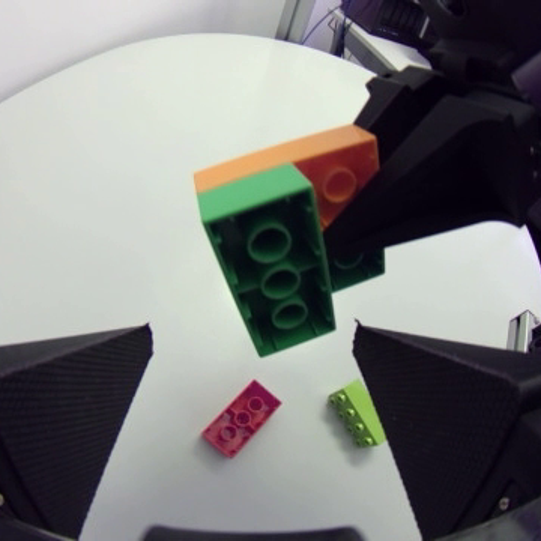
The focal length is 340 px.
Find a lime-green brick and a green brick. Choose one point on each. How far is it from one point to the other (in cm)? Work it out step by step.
Lime-green brick: at (350, 398), depth ~ 26.0 cm
Green brick: at (257, 211), depth ~ 9.8 cm
Gap in the image plane ~ 16.3 cm
Depth gap = 26.0 - 9.8 = 16.2 cm
Total distance = sqrt(gap in the image plane**2 + depth gap**2) = sqrt(16.3**2 + 16.2**2) = 23.0 cm
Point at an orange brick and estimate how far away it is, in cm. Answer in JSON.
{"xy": [334, 157], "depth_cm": 10.7}
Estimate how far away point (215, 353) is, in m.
0.294
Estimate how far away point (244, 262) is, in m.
0.109
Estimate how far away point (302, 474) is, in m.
0.242
